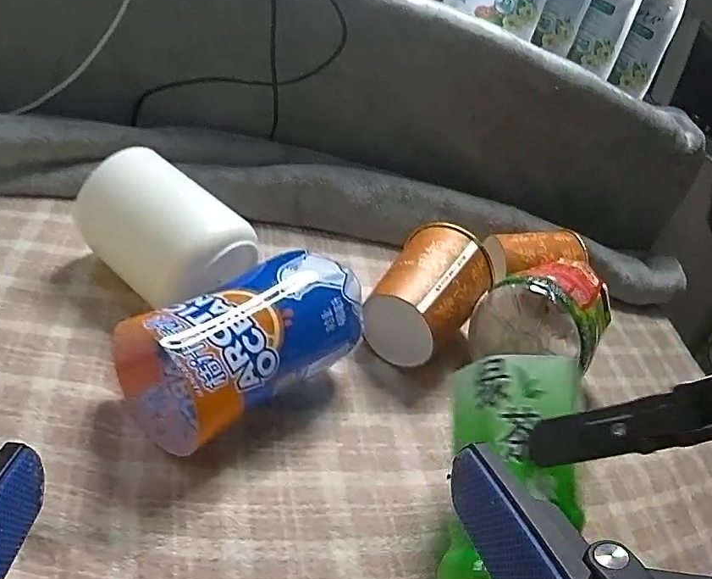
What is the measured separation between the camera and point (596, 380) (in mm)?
394

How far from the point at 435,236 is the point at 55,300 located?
24.1 cm

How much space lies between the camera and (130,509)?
18.9 centimetres

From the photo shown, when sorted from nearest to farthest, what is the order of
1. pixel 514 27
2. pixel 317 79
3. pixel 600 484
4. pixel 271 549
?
1. pixel 271 549
2. pixel 600 484
3. pixel 317 79
4. pixel 514 27

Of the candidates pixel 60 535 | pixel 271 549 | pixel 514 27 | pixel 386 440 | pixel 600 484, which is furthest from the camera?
pixel 514 27

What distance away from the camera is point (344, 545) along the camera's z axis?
214 mm

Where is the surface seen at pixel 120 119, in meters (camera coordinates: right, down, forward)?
(-0.183, -0.138, 0.369)

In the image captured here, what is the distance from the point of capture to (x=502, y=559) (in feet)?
0.291

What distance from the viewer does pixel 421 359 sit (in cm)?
31.0

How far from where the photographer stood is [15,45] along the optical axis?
30.5 centimetres

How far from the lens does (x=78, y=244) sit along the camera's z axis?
1.003 feet

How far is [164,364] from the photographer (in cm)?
19.3

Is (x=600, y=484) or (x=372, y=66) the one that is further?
(x=372, y=66)

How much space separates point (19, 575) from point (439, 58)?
0.433m

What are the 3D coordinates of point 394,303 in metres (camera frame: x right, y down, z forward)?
(0.022, 0.008, 0.299)

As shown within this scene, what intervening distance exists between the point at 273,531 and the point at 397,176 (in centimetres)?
30.7

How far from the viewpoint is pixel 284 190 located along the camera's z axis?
1.277 ft

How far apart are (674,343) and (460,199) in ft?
0.991

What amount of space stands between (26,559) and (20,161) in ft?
0.937

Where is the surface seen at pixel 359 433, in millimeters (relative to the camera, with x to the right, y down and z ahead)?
(3, 76, 271)

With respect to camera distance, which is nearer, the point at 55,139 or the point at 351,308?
the point at 351,308

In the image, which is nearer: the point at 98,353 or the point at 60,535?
the point at 60,535

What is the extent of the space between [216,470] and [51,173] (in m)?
0.255
